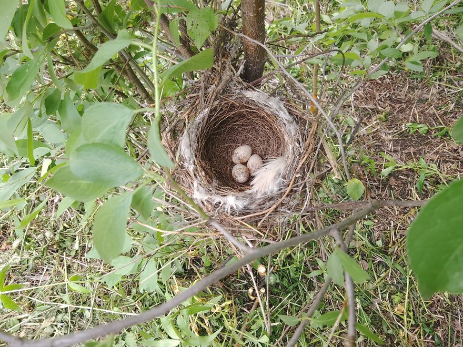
Operator: Let me know the depth of the thin branch near [305, 92].
Robot: about 33.9 cm
